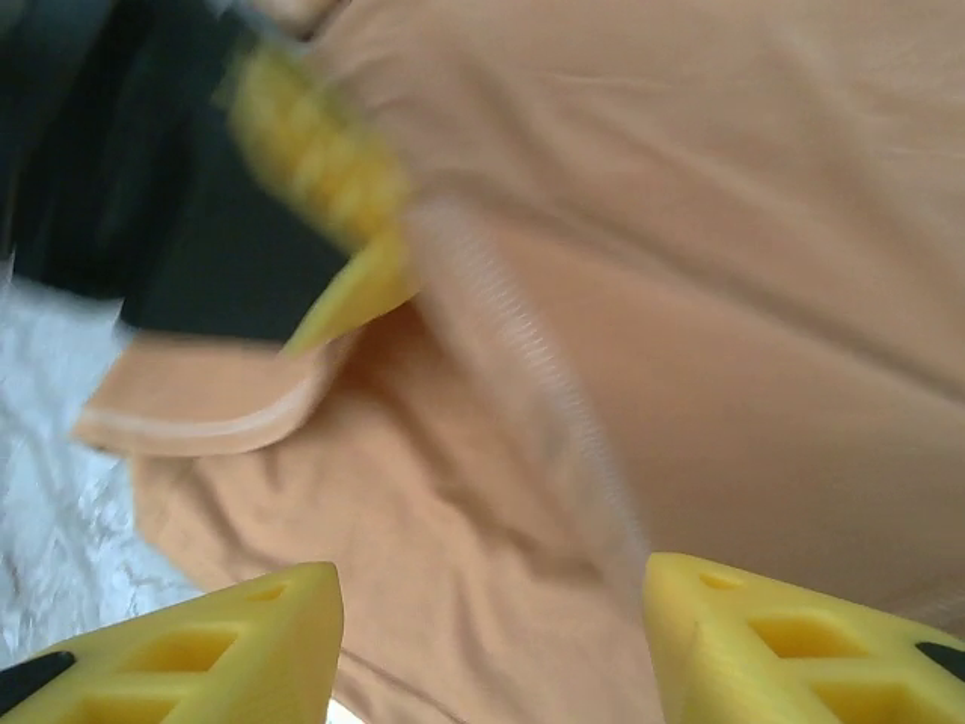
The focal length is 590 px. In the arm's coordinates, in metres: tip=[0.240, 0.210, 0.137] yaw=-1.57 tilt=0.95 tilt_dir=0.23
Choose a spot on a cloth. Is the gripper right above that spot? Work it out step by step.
Cloth: at (679, 272)
Going straight down, the gripper lands at: (606, 625)
Offset right in the picture: about 0.044 m
Offset up in the picture: about 0.130 m
Picture right, in the arm's axes = (cos(yaw), sin(yaw)) = (cos(-1.57), sin(-1.57)) = (0.001, -1.000)
Picture up, in the arm's axes = (-sin(yaw), cos(yaw)) = (1.000, 0.001)
Move = offset right * picture right + offset up * picture up = 0.044 * (0.001, -1.000) + 0.130 * (1.000, 0.001) = (0.130, -0.044) m
New position = tip + move = (0.240, 0.210) + (0.130, -0.044) = (0.370, 0.166) m
Length of the move = sqrt(0.130^2 + (-0.044)^2) = 0.137 m
Lined up (within 0.02 m)? 0.137 >= 0.02, so no
